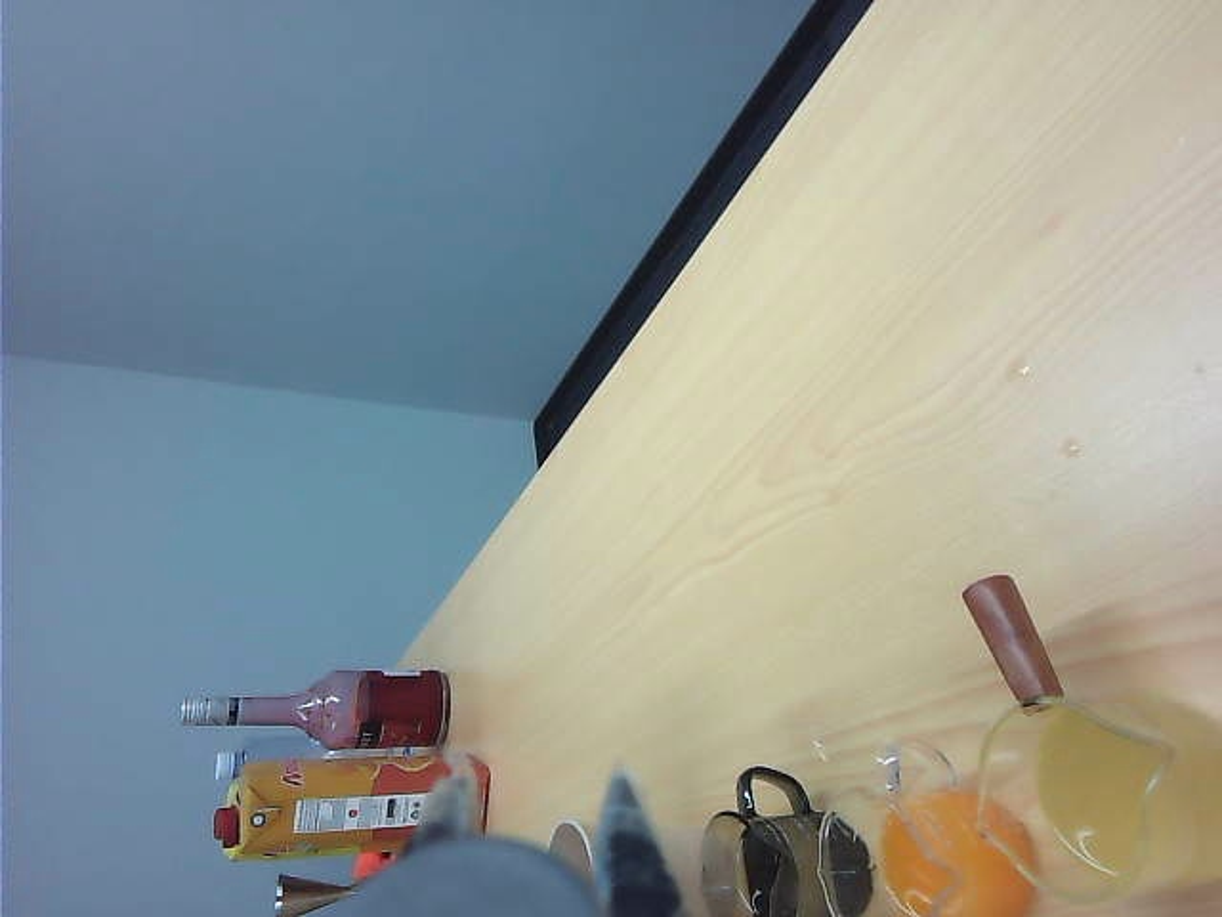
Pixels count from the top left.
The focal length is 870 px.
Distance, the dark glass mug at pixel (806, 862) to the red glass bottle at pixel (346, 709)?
28.3 inches
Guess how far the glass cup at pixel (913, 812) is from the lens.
13.3 inches
